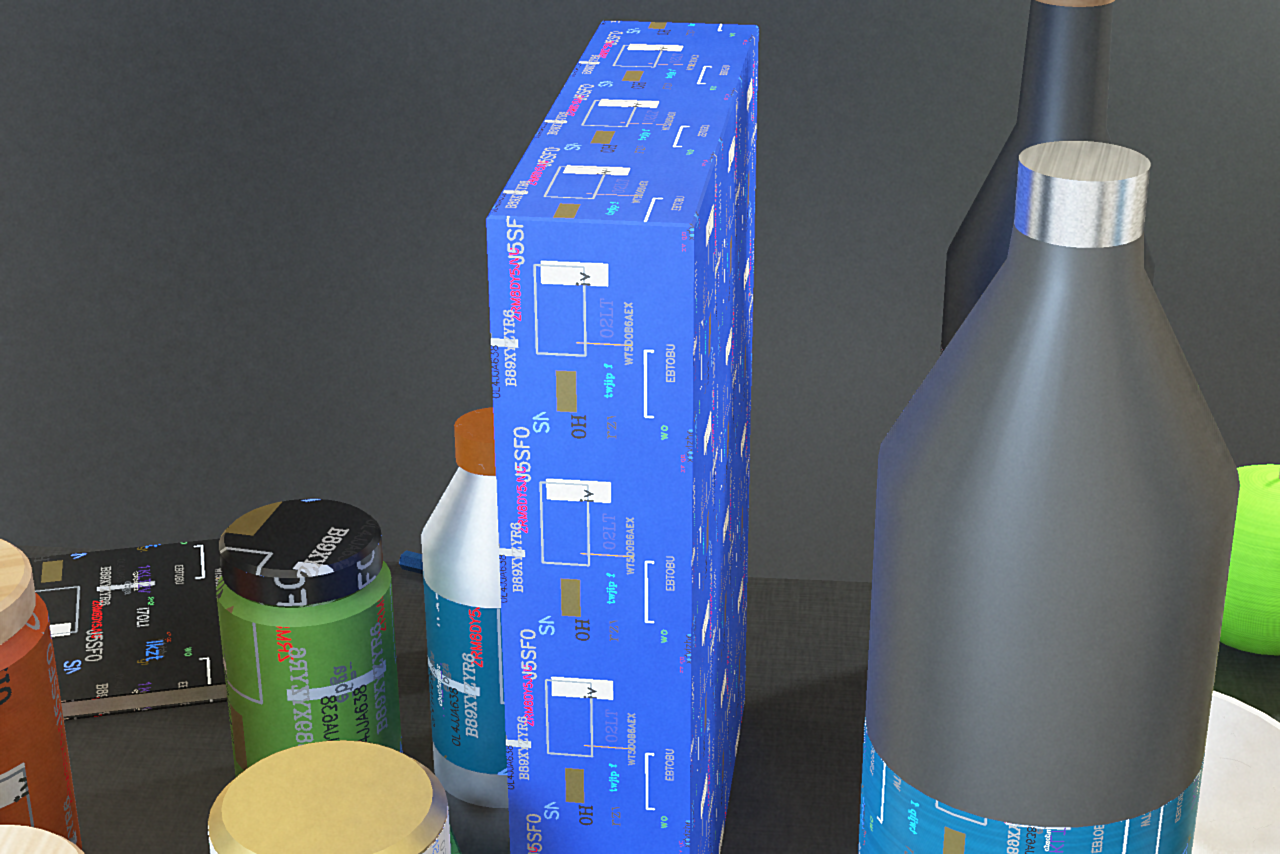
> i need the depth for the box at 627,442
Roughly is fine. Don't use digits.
five hundred seventy-seven millimetres
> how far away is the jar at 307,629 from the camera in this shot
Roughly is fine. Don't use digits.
seven hundred twenty-seven millimetres
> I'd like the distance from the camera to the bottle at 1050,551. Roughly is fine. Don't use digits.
four hundred eighty-two millimetres
